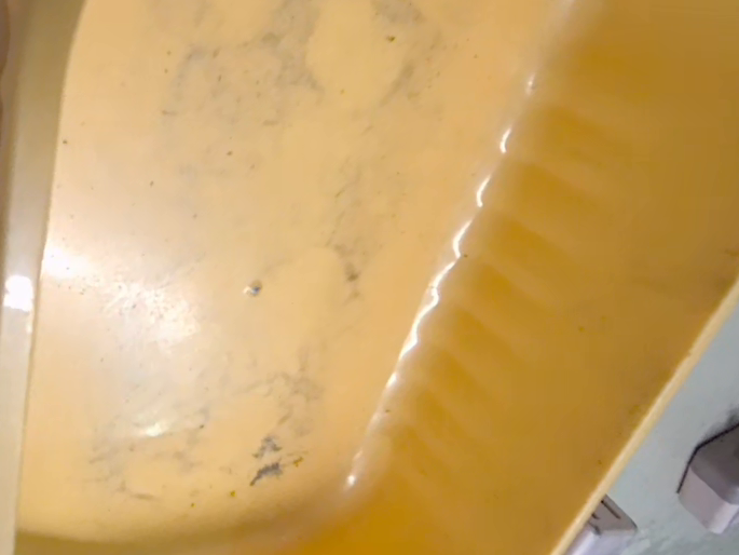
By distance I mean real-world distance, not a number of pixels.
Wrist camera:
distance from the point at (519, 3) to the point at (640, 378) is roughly 0.089m
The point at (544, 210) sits 0.212m from the camera.
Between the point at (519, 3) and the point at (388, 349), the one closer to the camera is the point at (519, 3).
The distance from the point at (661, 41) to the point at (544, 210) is 0.046m.
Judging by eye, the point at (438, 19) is 0.178m from the camera.
